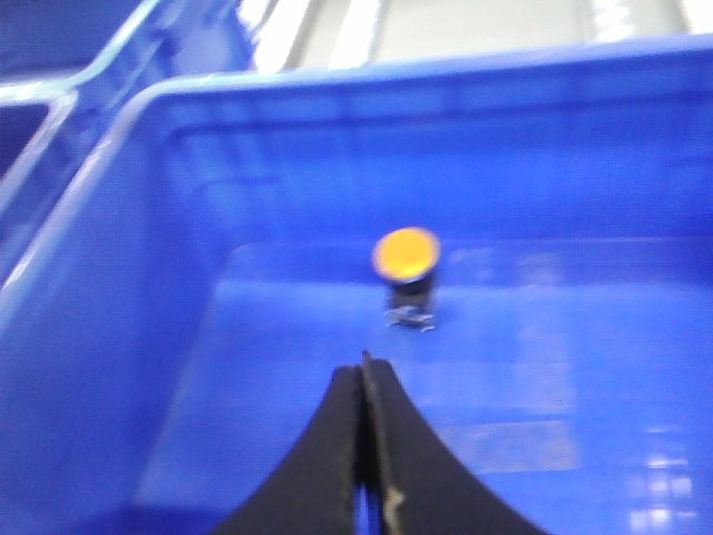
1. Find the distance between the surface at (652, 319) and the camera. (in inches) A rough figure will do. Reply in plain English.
The surface at (652, 319) lies at roughly 15 in from the camera.
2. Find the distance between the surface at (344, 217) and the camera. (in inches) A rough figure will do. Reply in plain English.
The surface at (344, 217) lies at roughly 17 in from the camera.
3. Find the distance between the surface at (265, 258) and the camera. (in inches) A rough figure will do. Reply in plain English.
The surface at (265, 258) lies at roughly 19 in from the camera.
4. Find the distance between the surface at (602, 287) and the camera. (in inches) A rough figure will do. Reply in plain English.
The surface at (602, 287) lies at roughly 16 in from the camera.
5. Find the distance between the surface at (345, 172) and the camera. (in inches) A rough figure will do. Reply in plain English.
The surface at (345, 172) lies at roughly 16 in from the camera.
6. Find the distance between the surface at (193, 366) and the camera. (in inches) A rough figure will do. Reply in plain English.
The surface at (193, 366) lies at roughly 17 in from the camera.
